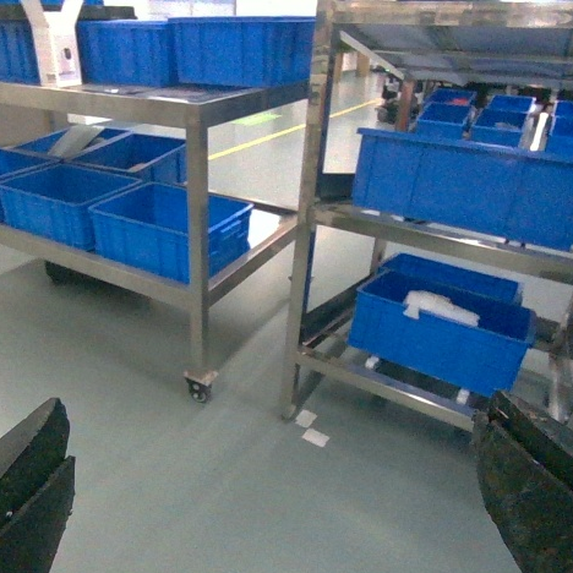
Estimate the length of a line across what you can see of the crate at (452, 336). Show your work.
Actual span ≈ 41.2 cm
Edge pixels: (355, 309), (523, 357)
Apparent span = √((523 - 355)² + (357 - 309)²) = 175 px
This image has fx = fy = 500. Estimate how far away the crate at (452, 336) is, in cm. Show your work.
Depth = focal length · actual span / apparent span = 500 · 41.2 / 175 = 117.7 cm
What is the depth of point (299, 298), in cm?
126.9
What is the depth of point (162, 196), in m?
1.780
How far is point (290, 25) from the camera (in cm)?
128.8
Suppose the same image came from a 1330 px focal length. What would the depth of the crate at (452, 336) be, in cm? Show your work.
Depth = focal length · actual span / apparent span = 1330 · 41.2 / 175 = 313.1 cm
